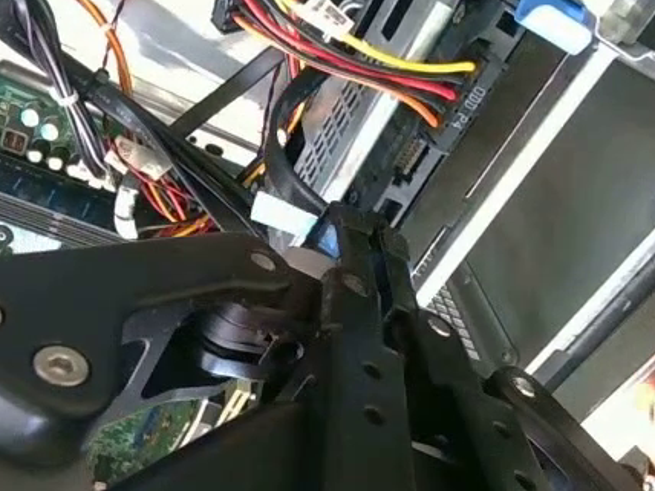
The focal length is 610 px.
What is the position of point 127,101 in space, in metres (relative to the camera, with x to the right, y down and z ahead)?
(-0.077, -0.055, 0.234)

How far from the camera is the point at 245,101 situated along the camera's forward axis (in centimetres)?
29.8

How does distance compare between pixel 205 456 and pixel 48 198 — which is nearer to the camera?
pixel 205 456

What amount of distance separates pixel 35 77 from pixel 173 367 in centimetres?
22.4

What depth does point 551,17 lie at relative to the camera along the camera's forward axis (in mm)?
135

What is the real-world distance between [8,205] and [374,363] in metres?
0.25

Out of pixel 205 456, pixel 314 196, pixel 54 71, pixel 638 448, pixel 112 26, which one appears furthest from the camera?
pixel 638 448

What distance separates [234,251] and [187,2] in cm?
20.4

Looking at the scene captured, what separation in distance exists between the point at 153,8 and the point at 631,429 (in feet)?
1.37

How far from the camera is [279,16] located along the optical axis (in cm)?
15.2

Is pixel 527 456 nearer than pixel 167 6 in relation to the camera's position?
Yes

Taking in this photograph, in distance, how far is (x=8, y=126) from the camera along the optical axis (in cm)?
27.6

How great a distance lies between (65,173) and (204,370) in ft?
0.69

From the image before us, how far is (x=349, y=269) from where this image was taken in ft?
0.40

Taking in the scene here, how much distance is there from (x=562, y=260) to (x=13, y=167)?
24.0 centimetres

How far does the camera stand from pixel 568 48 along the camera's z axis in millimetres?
140

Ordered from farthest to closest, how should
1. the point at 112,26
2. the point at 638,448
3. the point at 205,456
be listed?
the point at 638,448, the point at 112,26, the point at 205,456

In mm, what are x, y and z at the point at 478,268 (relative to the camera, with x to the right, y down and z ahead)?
(67, 10, 273)

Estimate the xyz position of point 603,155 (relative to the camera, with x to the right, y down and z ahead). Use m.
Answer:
(0.098, -0.032, 0.218)

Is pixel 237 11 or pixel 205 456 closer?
pixel 205 456

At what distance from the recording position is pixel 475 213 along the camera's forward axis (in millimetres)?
169

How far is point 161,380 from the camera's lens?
0.10m

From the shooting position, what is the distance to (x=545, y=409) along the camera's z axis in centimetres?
11.2
